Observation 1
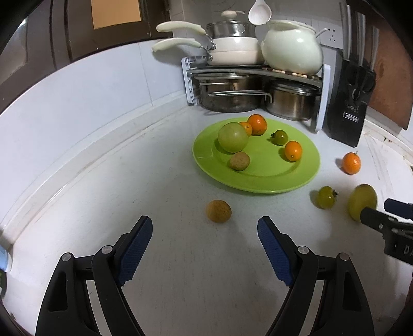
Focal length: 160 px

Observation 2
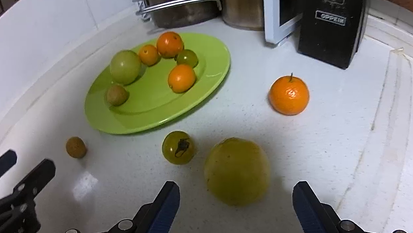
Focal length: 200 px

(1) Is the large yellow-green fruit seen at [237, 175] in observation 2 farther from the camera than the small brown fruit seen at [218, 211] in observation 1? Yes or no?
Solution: No
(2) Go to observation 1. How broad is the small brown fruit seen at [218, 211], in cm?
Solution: About 2.9 cm
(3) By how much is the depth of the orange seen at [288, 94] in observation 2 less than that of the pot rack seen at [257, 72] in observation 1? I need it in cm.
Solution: 10.5 cm
